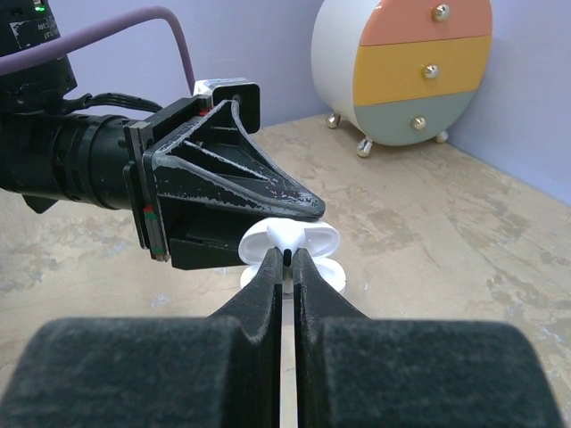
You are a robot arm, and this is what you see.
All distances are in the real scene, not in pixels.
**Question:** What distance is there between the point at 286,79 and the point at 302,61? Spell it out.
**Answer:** five centimetres

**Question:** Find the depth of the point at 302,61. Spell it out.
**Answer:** sixty-nine centimetres

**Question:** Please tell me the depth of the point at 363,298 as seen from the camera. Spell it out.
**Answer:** thirty-six centimetres

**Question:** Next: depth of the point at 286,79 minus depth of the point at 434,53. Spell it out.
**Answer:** twenty centimetres

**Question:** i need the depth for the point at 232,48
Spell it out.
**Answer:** sixty-two centimetres

